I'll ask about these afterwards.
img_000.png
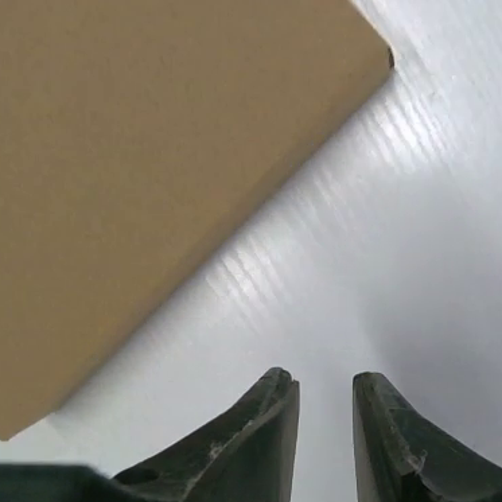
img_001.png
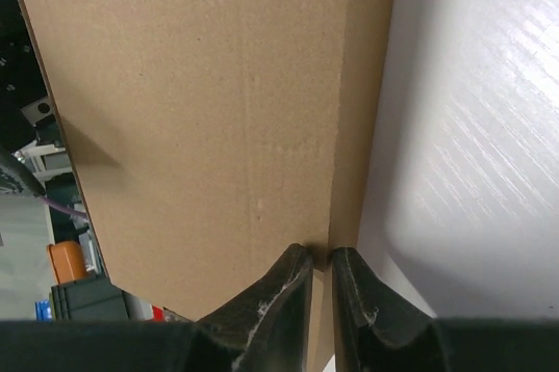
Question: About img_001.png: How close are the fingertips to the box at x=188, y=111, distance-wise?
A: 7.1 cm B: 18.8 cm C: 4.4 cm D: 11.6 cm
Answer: A: 7.1 cm

